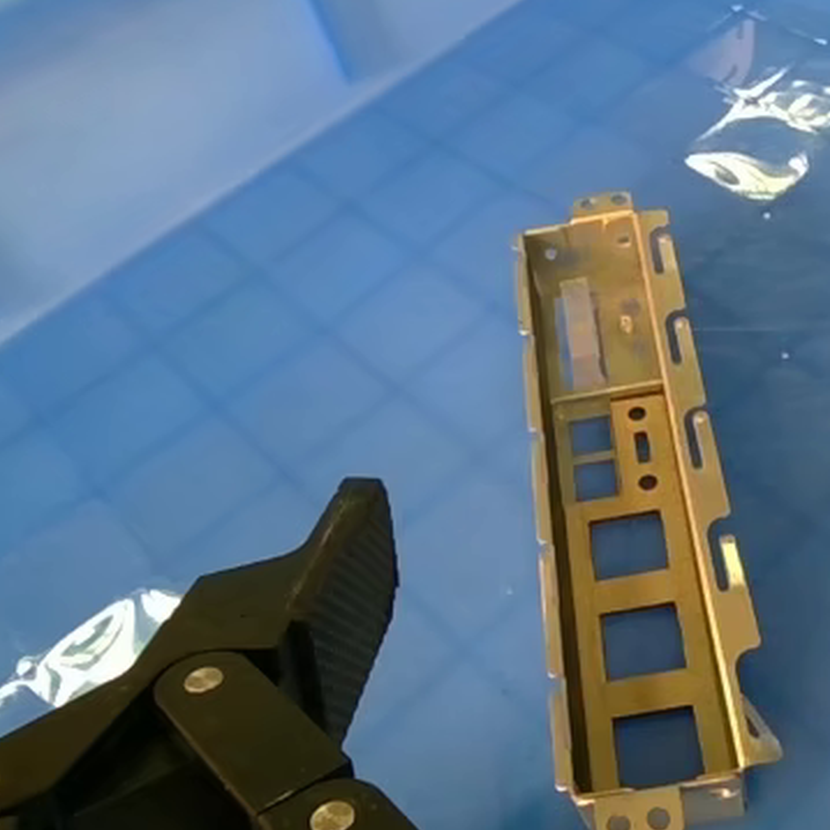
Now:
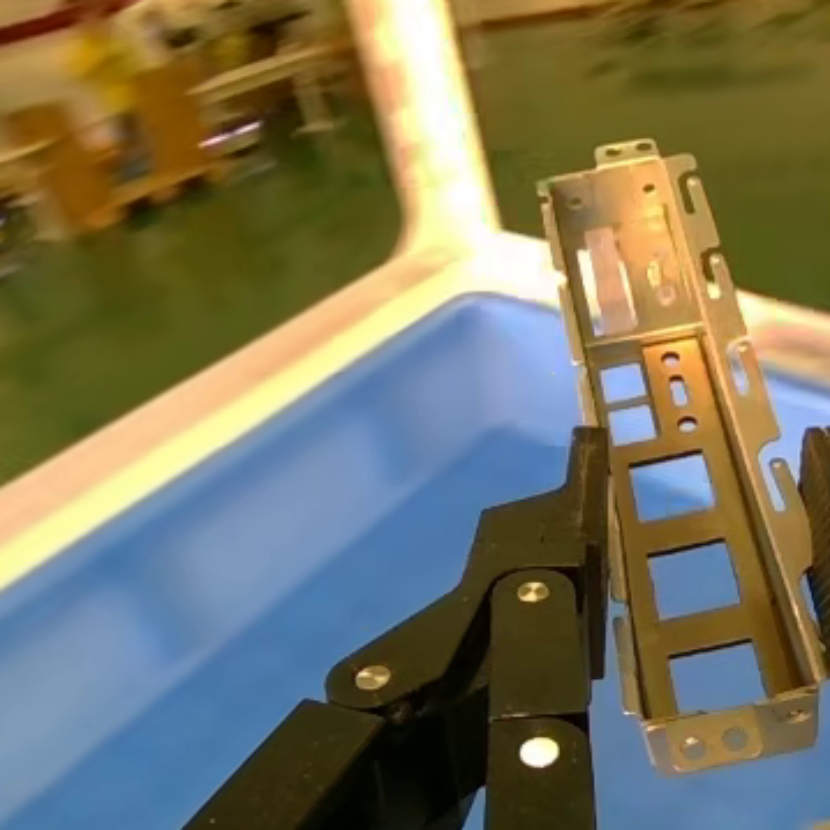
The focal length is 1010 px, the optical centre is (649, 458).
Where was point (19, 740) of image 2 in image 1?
[180, 187]
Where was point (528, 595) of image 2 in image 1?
on the gripper
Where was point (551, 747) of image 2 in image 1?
on the gripper
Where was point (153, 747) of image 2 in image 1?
[336, 211]
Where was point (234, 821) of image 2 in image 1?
on the gripper
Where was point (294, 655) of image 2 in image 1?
[508, 118]
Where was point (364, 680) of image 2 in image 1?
on the gripper
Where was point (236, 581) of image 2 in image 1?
[437, 26]
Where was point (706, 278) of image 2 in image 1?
moved
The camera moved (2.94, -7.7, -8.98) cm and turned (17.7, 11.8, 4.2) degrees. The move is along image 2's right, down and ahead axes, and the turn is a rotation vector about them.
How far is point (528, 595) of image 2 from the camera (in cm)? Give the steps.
Same point in image 1: it moves with the camera, so can't triangulate
Depth: about 11.8 cm
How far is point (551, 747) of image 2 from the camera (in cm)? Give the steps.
Same point in image 1: it moves with the camera, so can't triangulate
Depth: about 9.3 cm
